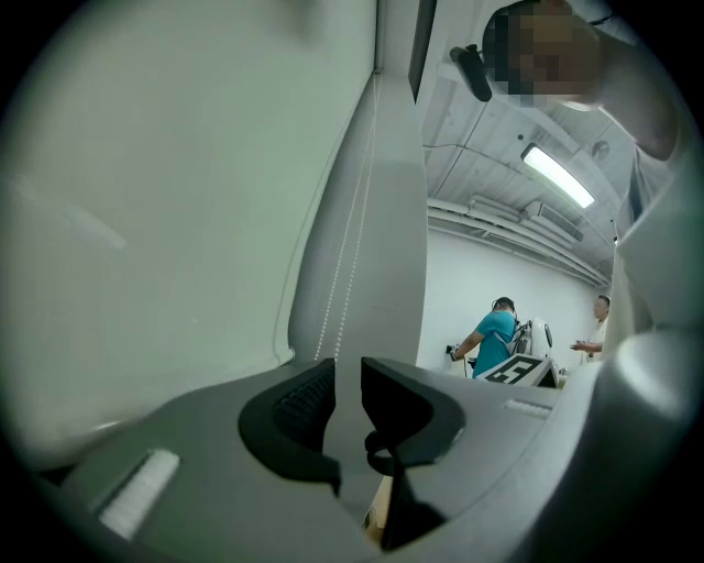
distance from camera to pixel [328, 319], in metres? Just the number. 0.267
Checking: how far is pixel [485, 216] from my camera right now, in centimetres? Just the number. 165.6
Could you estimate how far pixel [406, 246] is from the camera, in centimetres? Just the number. 29.2
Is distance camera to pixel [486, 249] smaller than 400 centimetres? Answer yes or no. yes
